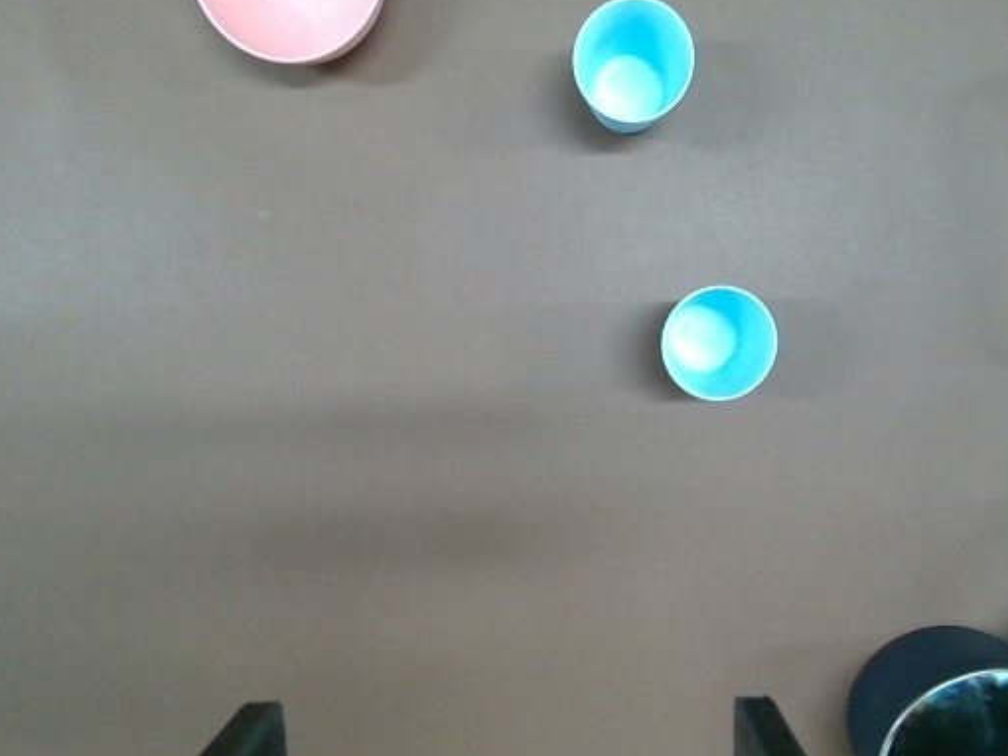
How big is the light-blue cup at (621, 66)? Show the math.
Real size ≈ 8.3 cm
Edge pixels: (580, 92), (687, 28)
Size in the image = √((687 - 580)² + (92 - 28)²) = 125 px
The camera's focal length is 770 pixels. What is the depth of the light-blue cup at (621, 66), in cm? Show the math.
Distance from the camera = focal length · real size / size in the image = 770 · 8.3 / 125 = 51.1 cm
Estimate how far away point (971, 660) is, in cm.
56.6
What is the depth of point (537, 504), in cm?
61.8
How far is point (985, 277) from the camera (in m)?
0.574
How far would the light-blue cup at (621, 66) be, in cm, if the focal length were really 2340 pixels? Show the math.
Distance from the camera = focal length · real size / size in the image = 2340 · 8.3 / 125 = 155.4 cm
